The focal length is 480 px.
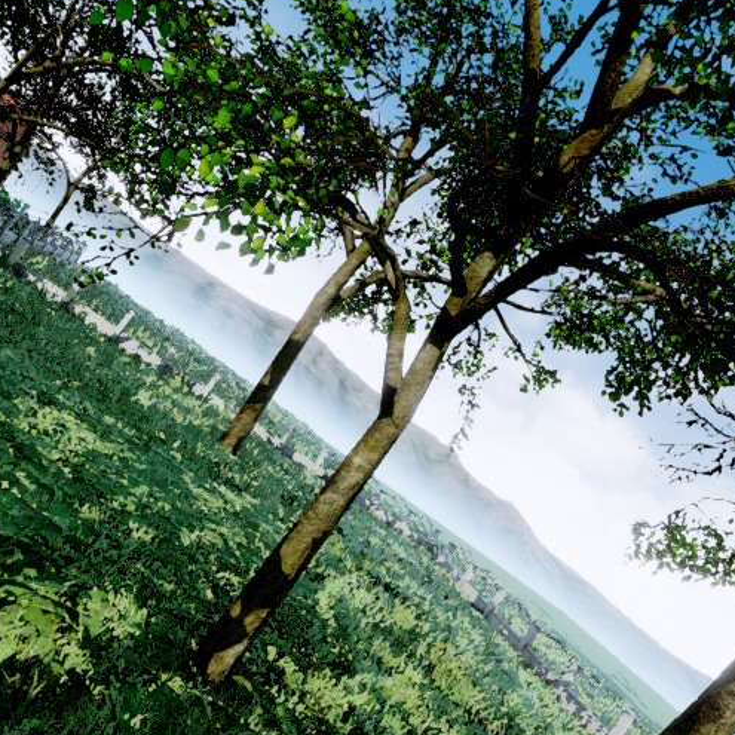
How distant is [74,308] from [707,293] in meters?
28.9

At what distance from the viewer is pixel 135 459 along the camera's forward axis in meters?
14.9

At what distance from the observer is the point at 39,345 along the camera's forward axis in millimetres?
18237

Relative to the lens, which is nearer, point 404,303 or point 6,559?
point 6,559

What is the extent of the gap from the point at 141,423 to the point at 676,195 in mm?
18126

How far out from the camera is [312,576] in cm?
1634

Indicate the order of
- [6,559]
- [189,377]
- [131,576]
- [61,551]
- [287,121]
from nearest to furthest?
[287,121] → [6,559] → [61,551] → [131,576] → [189,377]

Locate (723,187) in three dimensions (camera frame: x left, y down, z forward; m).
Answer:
(-4.62, -2.30, 6.70)

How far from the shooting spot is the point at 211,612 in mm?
10095

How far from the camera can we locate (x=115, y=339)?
1124 inches

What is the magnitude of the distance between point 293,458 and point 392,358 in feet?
83.4

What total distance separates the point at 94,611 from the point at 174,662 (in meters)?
1.68

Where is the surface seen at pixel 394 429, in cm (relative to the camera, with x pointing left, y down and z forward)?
(-50, 128, 946)

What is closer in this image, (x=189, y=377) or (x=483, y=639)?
(x=483, y=639)

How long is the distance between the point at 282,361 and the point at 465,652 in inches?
603

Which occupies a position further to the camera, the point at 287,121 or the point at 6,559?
the point at 6,559

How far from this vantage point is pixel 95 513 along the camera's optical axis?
1034cm

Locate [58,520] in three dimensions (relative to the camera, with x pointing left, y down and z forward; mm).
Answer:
(6287, 3122, 9070)

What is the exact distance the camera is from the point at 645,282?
47.4 feet

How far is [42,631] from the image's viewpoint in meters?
6.62

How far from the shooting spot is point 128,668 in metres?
7.09

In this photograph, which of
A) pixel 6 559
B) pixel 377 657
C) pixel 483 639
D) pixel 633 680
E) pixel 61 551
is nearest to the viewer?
pixel 6 559

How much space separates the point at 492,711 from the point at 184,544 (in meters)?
10.8
